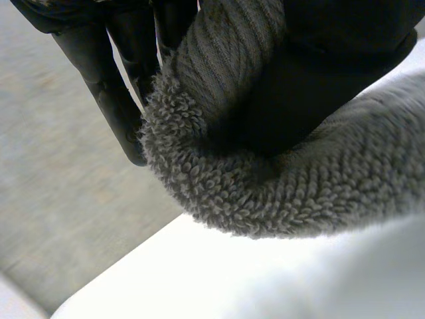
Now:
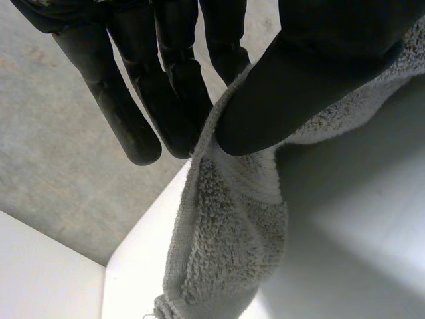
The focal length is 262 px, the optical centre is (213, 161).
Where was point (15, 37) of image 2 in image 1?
[27, 58]
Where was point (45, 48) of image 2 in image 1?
[54, 75]
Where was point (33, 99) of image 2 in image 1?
[26, 123]
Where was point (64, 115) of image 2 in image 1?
[53, 146]
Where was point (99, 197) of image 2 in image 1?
[66, 238]
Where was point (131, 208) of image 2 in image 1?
[97, 257]
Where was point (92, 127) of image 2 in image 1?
[80, 165]
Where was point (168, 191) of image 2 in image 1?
[141, 250]
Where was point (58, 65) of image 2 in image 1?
[63, 95]
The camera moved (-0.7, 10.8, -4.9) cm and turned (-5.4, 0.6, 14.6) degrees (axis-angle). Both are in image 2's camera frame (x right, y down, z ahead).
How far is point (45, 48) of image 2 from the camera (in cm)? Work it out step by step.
Match in image 1: (54, 75)
Lens distortion: small
Corrected for the turn = (54, 75) rotated by (5.4, -0.6, -14.6) degrees = (25, 92)
Disparity in y = 92 - 48 = 44 px
Pixels from centre = 92 - 161 = -69 px
Depth = (focal length * move down - pixels from centre * move ahead) / disparity = (262 * 10.8 - (-69) * (-4.9)) / 44 = (2829.6 - 338.1) / 44 = 2491.5 / 44 = 56.6 cm
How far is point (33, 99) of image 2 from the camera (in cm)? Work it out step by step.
Match in image 1: (26, 123)
Lens distortion: small
Corrected for the turn = (26, 123) rotated by (5.4, -0.6, -14.6) degrees = (13, 147)
Disparity in y = 147 - 99 = 48 px
Pixels from centre = 147 - 161 = -14 px
Depth = (focal length * move down - pixels from centre * move ahead) / disparity = (262 * 10.8 - (-14) * (-4.9)) / 48 = (2829.6 - 68.6) / 48 = 2761 / 48 = 57.5 cm
